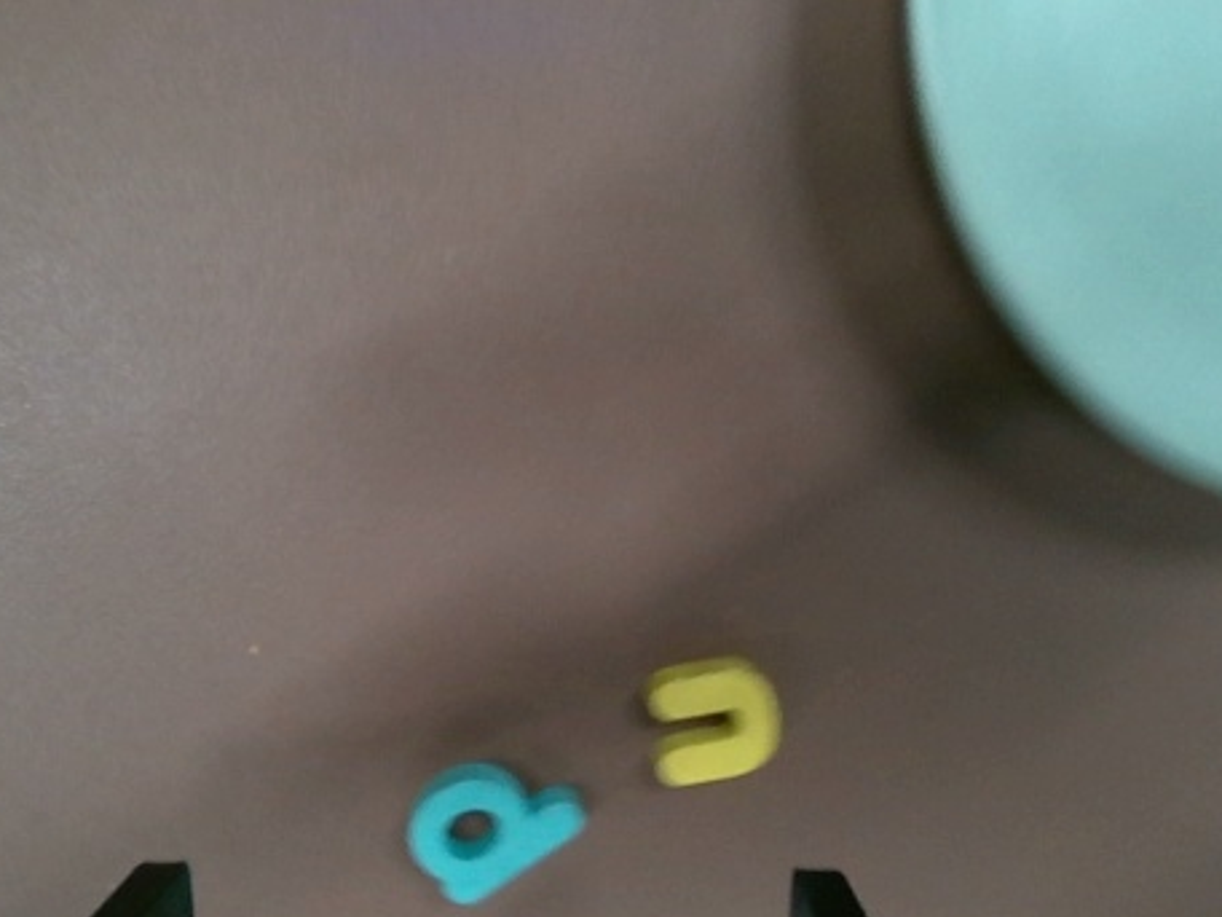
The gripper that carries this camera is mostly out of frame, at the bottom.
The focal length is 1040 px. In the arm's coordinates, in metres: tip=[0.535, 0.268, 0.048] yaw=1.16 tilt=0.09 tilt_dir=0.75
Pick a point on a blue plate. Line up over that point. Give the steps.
Blue plate: pixel (1132, 30)
Going straight down, the gripper lands at: (495, 777)
Gap right in the image ~ 0.123 m
Gap up in the image ~ 0.144 m
Image right, in the arm's axes = (cos(yaw), sin(yaw)) = (cos(1.16), sin(1.16)) = (0.399, 0.917)
Image up, in the arm's axes = (-sin(yaw), cos(yaw)) = (-0.917, 0.399)
Move = gap right * image right + gap up * image up = 0.123 * (0.399, 0.917) + 0.144 * (-0.917, 0.399) = (-0.083, 0.170) m
Goal = tip + move = (0.535, 0.268) + (-0.083, 0.170) = (0.452, 0.438) m
Distance to move = sqrt((-0.083)**2 + 0.170**2) = 0.189 m
Lined up before the move (within 0.02 m)? 0.189 >= 0.02, so no
